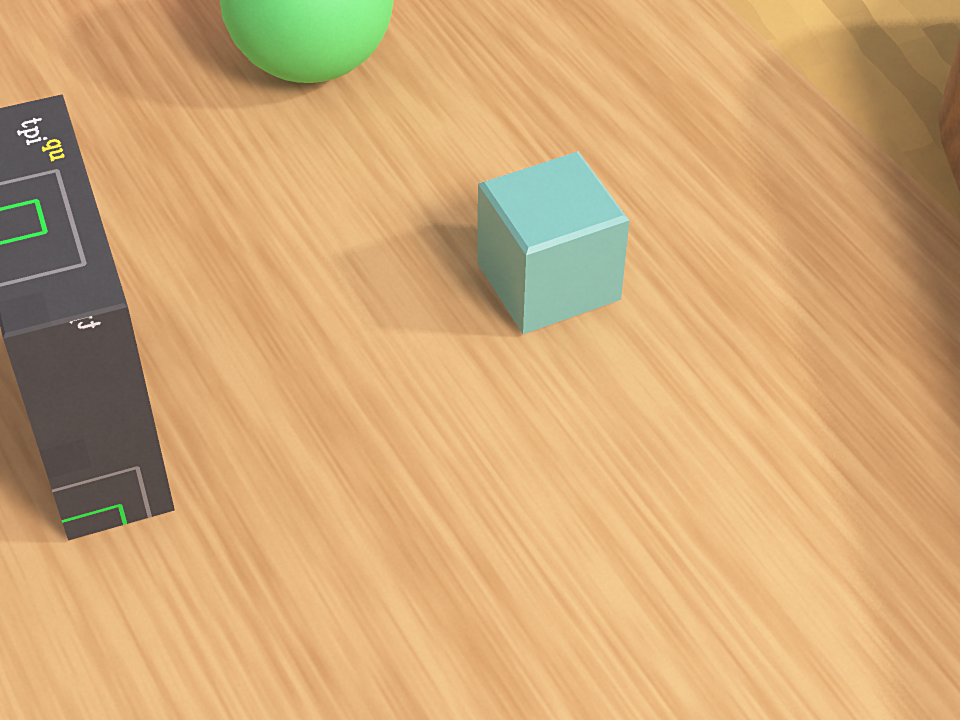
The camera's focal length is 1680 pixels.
Give me the range from the camera to the box at x=72, y=330. Answer: 38.7 cm.
What's farther from the viewpoint: the spot at x=23, y=319 or the block at x=551, y=241? Answer: The block at x=551, y=241.
how far is the block at x=551, y=241 from the box at x=72, y=330 in real life Answer: 14.2 cm.
Depth-wise, the spot at x=601, y=353 or the spot at x=564, y=714: which comes first? Answer: The spot at x=564, y=714.
What is the distance between the camera and the spot at x=151, y=485? Answer: 43.9 cm.
How far into the scene is the spot at x=861, y=596, counting from the camera? Answer: 43.6 cm.
Determine whether the spot at x=512, y=214 is positioned at a distance of less than 30 cm from the camera. Answer: No.
Estimate the camera's range to the spot at x=150, y=473. Answer: 43.5 cm.
